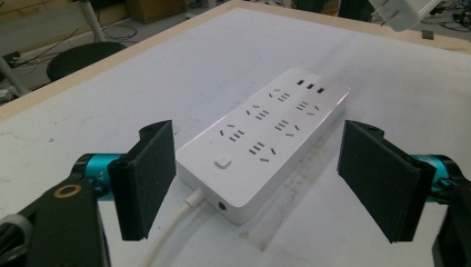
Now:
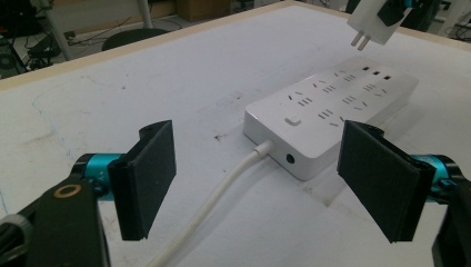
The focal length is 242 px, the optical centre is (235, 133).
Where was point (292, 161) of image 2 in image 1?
[224, 209]
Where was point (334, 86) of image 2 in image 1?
[268, 110]
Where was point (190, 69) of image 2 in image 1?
[125, 105]
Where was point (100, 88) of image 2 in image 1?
[24, 145]
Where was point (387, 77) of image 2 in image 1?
[320, 89]
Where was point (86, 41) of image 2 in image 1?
[33, 60]
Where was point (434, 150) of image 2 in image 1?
hidden
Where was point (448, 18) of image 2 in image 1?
out of view
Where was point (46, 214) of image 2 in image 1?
on the gripper
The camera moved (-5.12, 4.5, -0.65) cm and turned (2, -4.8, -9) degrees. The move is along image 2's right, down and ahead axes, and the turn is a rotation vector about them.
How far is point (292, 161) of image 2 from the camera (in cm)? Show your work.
Same point in image 1: (224, 209)
Lens distortion: small
With the camera's turn undone = (224, 209) rotated by (-2, 4.8, 9) degrees = (232, 217)
Parallax in x = 232 - 292 = -60 px
Pixels from centre = 232 - 235 = -3 px
Depth = (focal length * move right - pixels from centre * move ahead) / parallax = (242 * (-5.12) - (-3) * (-0.65)) / (-60) = (-1239.04 - 1.95) / (-60) = -1240.99 / (-60) = 20.7 cm
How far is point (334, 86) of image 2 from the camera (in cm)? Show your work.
Same point in image 1: (268, 110)
Lens distortion: small
With the camera's turn undone = (268, 110) rotated by (-2, 4.8, 9) degrees = (291, 125)
Parallax in x = 291 - 334 = -43 px
Pixels from centre = 291 - 235 = 56 px
Depth = (focal length * move right - pixels from centre * move ahead) / parallax = (242 * (-5.12) - 56 * (-0.65)) / (-43) = (-1239.04 - (-36.4)) / (-43) = -1202.64 / (-43) = 28.0 cm
